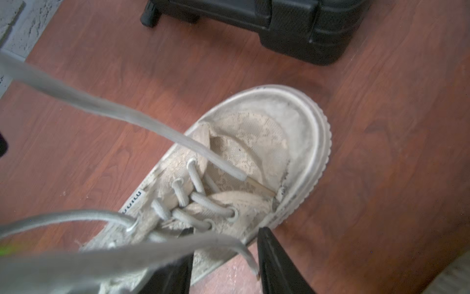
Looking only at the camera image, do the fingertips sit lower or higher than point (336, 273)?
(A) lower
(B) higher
B
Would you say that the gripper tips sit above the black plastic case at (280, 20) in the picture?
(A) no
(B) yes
A
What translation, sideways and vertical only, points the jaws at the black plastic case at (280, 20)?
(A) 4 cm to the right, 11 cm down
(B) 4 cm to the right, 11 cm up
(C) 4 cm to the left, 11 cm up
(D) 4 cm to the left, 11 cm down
B
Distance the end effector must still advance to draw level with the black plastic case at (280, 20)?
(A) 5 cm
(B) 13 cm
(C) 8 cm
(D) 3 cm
C
